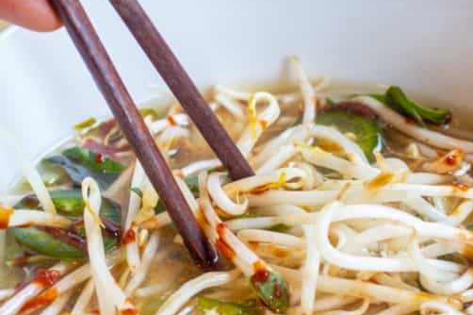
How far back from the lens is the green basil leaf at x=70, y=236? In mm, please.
485 millimetres
